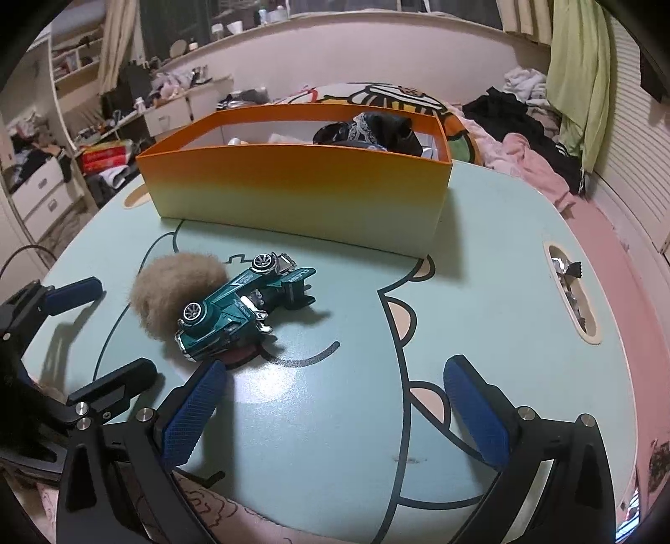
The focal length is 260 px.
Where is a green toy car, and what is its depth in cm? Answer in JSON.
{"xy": [229, 318], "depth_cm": 11.1}
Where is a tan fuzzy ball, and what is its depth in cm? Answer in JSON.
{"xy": [175, 280], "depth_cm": 10.7}
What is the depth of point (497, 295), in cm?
14.2
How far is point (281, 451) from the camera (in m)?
0.091
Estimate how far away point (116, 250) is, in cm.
18.5
